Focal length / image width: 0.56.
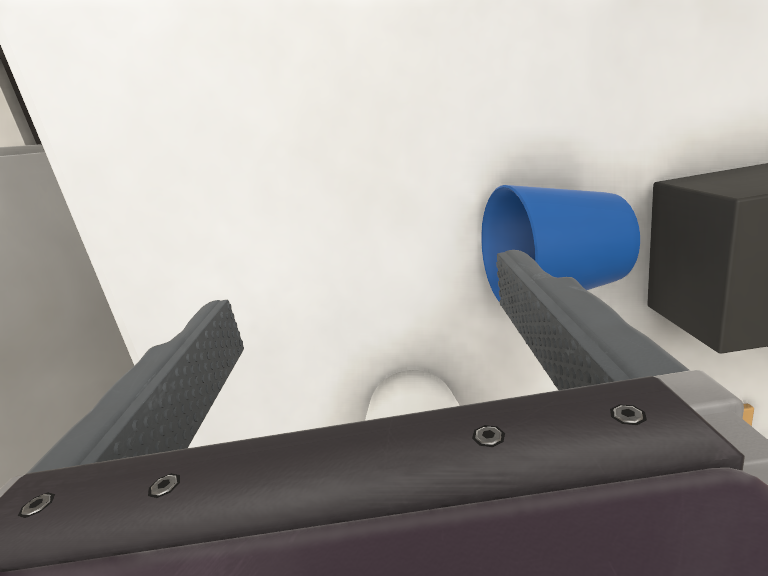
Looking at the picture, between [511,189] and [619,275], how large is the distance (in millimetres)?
91

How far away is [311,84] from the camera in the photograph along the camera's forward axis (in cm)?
29.4

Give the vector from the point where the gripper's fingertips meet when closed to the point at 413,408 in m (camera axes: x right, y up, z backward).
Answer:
(0.028, -0.077, -0.120)

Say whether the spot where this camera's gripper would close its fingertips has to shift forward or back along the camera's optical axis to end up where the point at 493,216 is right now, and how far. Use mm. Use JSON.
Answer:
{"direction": "forward", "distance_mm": 137}

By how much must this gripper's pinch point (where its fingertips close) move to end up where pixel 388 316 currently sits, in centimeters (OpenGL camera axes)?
(1.1, -1.7, -16.9)

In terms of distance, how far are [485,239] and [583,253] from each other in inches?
3.22

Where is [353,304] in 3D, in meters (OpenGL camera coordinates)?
(-0.024, -0.013, -0.350)

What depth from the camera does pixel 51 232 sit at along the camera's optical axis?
86.4cm

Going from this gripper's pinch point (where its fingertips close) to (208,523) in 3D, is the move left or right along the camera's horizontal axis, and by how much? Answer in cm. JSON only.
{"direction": "left", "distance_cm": 1.6}

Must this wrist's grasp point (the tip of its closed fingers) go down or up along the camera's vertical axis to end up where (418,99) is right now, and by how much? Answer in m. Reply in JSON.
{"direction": "up", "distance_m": 0.133}

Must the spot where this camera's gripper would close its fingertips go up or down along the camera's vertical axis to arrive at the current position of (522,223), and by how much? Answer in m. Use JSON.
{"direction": "up", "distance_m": 0.054}

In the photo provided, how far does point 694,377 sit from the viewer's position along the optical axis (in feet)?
0.278

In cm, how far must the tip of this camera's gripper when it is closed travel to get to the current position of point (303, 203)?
16.0

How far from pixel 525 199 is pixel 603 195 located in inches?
2.41

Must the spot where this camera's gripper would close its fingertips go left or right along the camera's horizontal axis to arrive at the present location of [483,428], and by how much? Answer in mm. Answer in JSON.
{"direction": "right", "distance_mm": 23}

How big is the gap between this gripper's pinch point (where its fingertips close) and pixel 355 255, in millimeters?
154

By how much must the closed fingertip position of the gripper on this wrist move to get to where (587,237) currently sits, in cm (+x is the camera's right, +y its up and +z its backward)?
(12.8, 3.6, -7.8)

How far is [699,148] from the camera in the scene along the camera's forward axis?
315mm

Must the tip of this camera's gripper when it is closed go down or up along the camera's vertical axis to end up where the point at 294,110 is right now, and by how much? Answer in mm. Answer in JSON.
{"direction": "up", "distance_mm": 126}

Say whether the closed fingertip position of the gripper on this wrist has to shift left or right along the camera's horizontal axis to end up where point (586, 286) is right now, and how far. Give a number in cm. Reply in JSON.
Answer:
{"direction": "right", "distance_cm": 13.7}
